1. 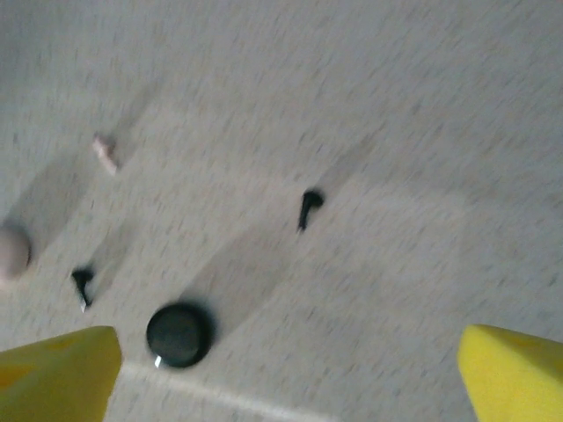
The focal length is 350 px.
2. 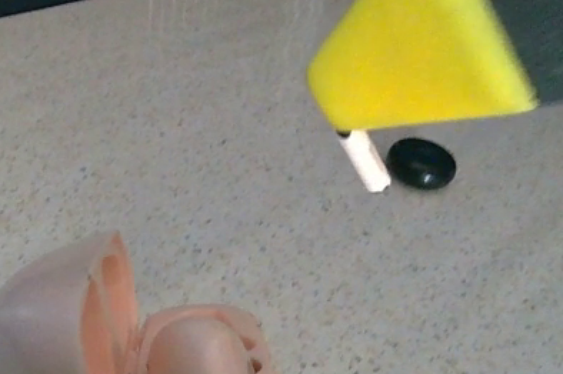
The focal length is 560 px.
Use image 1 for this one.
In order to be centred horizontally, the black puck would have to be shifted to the right.
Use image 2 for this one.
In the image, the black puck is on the right.
